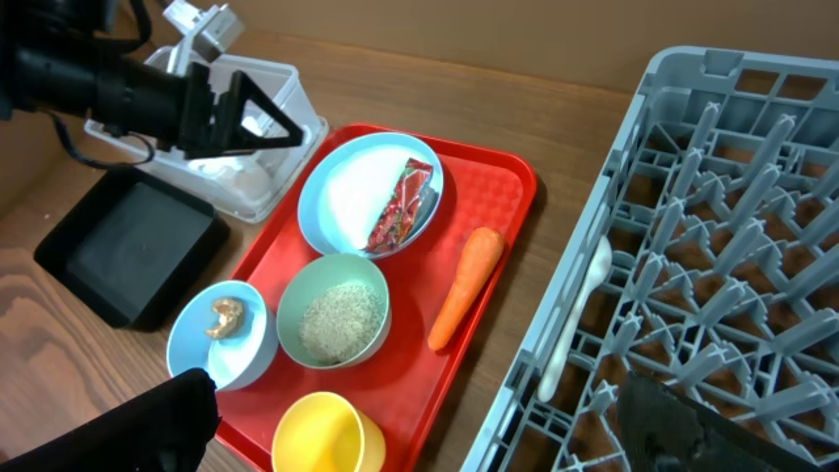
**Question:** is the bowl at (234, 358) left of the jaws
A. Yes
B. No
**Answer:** A.

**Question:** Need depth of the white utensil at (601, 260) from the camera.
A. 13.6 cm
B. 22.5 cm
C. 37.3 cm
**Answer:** C.

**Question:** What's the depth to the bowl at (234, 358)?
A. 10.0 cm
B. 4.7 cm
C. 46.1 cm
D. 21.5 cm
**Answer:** C.

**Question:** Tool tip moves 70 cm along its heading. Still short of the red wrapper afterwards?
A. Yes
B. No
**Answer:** B.

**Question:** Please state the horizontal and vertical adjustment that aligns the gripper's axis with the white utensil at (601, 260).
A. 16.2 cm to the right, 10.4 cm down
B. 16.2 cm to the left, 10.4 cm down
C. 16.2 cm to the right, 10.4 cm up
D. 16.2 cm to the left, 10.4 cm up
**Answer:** A.

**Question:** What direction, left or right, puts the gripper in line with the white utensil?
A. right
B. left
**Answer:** A.

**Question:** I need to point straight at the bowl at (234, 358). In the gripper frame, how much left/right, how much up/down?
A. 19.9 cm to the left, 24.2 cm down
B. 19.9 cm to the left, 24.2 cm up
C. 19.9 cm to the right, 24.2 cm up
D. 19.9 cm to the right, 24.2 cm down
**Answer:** A.

